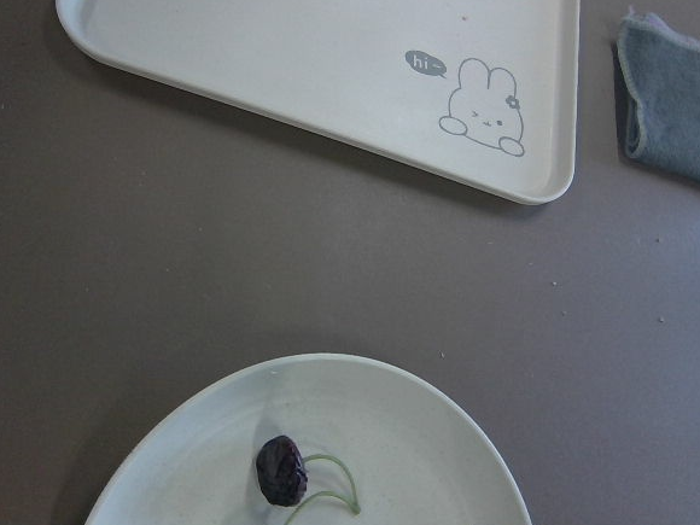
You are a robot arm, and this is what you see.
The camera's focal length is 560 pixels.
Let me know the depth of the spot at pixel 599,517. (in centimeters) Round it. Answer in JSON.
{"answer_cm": 30}

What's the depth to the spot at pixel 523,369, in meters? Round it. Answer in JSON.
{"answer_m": 0.31}

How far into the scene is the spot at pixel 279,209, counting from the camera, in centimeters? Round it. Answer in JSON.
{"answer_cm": 29}

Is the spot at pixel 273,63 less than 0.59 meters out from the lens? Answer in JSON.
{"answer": true}

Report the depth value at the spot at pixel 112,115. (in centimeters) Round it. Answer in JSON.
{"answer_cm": 28}

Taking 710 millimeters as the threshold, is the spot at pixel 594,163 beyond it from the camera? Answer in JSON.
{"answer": false}

